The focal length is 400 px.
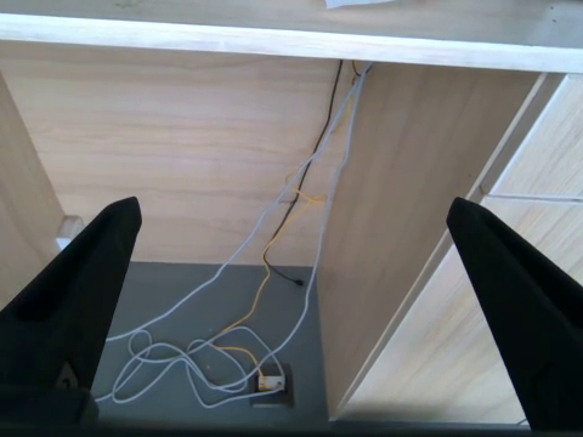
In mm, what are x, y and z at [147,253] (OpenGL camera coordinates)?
(-443, -109, -1244)

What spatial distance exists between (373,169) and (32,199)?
2.570ft

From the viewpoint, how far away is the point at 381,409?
864 millimetres

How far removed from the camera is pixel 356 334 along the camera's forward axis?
31.91 inches

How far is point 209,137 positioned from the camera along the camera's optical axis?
0.939m

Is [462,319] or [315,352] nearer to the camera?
[462,319]

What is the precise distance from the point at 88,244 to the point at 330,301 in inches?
39.36

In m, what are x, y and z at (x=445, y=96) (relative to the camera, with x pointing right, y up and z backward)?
(0.184, 0.145, -0.503)

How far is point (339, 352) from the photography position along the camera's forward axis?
3.103 feet

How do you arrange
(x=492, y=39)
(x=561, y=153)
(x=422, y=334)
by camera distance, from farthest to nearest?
(x=422, y=334)
(x=561, y=153)
(x=492, y=39)

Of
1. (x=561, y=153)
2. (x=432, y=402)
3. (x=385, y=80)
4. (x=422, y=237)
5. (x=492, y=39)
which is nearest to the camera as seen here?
(x=492, y=39)

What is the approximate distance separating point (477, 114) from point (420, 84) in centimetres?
18.0

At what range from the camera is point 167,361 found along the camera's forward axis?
107.7 centimetres

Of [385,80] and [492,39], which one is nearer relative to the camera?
[492,39]

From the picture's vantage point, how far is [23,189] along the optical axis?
0.902 metres

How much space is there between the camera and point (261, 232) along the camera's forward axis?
1174 mm

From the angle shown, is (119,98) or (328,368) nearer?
(119,98)

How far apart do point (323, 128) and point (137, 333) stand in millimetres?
749

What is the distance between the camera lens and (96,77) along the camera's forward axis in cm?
82.6

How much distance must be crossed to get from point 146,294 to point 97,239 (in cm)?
118.5

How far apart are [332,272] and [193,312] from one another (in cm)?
42.3

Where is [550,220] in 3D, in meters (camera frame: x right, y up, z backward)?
(0.251, -0.002, -0.410)

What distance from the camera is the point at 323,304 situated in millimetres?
1152
